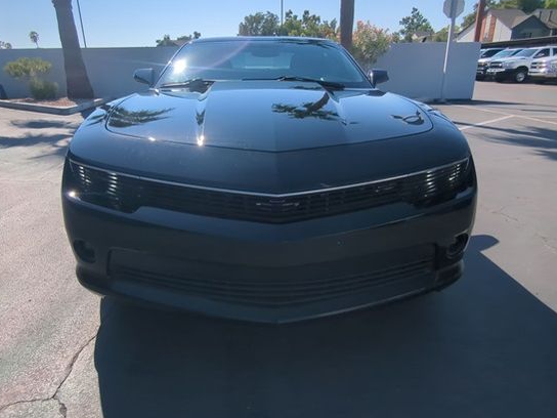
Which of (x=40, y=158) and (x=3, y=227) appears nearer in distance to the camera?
(x=3, y=227)

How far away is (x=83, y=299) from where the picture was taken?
109 inches

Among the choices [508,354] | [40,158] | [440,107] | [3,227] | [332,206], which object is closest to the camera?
[332,206]

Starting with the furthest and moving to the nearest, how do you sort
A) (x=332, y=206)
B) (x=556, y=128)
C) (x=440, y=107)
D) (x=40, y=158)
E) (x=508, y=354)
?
(x=440, y=107), (x=556, y=128), (x=40, y=158), (x=508, y=354), (x=332, y=206)

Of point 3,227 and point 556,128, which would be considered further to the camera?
point 556,128

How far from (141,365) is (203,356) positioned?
0.32 metres

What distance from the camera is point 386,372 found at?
2.14m

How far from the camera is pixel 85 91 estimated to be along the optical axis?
13.1m

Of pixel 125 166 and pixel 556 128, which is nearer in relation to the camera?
pixel 125 166

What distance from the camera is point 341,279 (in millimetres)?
1885

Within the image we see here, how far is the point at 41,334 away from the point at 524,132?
8.53 metres

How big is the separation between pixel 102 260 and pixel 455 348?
1.88 m

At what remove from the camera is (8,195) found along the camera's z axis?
15.4 ft

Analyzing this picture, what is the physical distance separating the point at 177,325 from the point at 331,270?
111 centimetres

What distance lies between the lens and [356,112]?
2372 mm

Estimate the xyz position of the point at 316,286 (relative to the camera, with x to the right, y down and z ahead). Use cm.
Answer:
(17, 34, 187)

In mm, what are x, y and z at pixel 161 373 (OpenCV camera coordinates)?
(-594, 831, 2131)

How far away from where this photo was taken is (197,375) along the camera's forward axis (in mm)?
2121

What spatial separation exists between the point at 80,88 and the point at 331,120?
1300 cm

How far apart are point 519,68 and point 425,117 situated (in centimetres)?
2380

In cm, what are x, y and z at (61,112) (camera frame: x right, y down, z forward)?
(-574, -257, 1091)

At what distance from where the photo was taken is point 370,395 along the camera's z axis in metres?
2.00

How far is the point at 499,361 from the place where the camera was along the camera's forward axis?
220 cm
